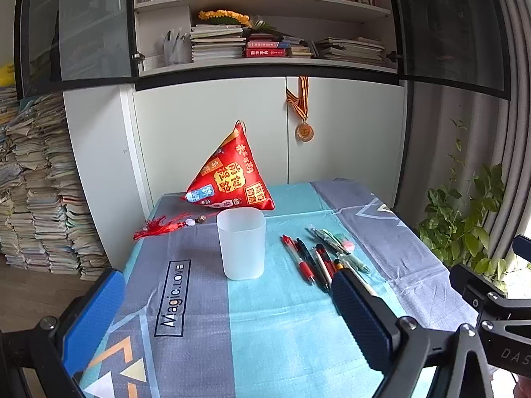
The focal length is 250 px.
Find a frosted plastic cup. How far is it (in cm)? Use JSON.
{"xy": [244, 239], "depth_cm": 33.8}
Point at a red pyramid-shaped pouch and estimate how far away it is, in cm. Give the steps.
Pixel: (229, 181)
Endpoints: (187, 191), (255, 165)
Apparent span = √((255 - 187)² + (191 - 165)²) = 73 px
Real span ≈ 16.2 cm
Depth = focal length · real span / apparent span = 250 · 16.2 / 73 = 55.5 cm
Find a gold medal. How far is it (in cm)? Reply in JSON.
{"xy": [302, 132], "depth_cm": 81.5}
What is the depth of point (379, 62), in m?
0.804
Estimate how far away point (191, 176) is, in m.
0.884
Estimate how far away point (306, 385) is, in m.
0.207
